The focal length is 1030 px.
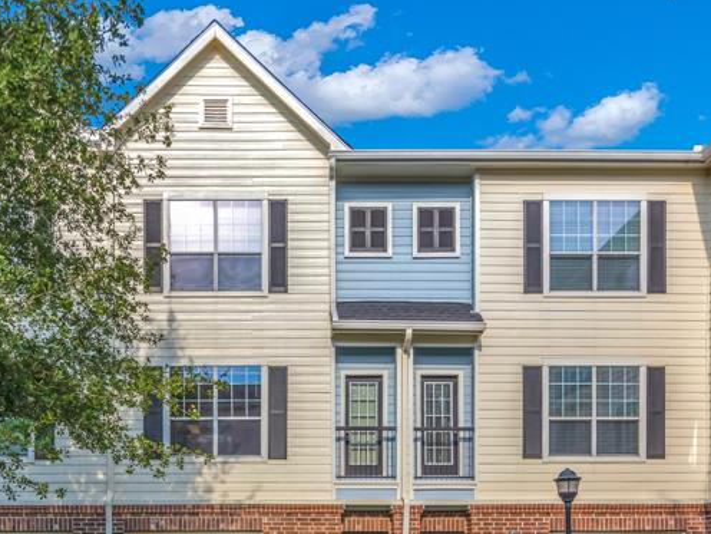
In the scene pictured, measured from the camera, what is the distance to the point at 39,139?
11.3 m

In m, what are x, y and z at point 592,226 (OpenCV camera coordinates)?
(4.24, -0.71, 19.11)

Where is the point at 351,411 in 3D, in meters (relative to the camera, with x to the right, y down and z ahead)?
(-0.07, 2.59, 18.42)

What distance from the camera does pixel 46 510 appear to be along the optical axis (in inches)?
685

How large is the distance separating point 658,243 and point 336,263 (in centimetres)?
579

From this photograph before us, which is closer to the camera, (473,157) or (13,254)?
(13,254)

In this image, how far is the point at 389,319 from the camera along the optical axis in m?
18.1

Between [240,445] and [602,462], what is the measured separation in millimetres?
6418

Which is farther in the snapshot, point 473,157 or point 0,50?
point 473,157

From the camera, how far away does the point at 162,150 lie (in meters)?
18.3

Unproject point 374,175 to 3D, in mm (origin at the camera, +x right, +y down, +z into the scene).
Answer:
(327, -1628, 18879)

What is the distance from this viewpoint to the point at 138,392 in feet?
39.9

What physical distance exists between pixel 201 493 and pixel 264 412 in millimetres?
1786

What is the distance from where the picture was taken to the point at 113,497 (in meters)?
17.5

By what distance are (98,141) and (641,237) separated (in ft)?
33.8

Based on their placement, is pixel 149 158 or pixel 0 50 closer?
pixel 0 50

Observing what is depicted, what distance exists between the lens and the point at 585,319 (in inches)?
741

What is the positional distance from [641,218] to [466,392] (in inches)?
175

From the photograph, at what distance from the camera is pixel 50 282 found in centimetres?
1171

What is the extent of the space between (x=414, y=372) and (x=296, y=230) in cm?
331

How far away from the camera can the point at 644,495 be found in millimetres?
18491
